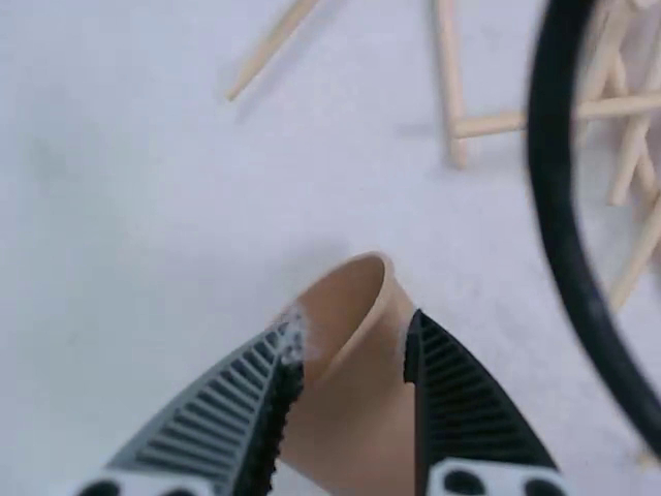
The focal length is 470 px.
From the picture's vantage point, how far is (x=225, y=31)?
15.0cm

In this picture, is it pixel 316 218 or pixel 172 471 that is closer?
pixel 172 471

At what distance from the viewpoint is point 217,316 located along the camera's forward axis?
0.188 metres

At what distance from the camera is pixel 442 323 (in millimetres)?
176

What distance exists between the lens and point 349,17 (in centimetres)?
14.4

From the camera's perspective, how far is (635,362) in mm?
165

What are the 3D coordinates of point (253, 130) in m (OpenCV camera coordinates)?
(-0.023, -0.039, 0.160)

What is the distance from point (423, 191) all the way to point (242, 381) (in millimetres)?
91

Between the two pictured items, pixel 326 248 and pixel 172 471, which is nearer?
pixel 172 471

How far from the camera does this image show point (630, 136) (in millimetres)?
142

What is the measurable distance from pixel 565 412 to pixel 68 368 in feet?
0.677

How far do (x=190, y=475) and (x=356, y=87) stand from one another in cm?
11.9

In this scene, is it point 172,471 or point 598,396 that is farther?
point 598,396

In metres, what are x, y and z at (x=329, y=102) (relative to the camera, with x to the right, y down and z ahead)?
(0.003, -0.046, 0.154)

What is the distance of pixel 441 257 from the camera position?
168 mm

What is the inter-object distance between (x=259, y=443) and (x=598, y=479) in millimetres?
163

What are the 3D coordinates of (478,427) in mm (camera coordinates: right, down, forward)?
(30, 36, 91)

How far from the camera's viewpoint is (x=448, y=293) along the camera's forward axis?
0.172 meters

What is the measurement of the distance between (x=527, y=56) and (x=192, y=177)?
4.58 inches

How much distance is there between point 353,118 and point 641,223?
0.329 ft

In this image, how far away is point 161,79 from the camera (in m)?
0.158
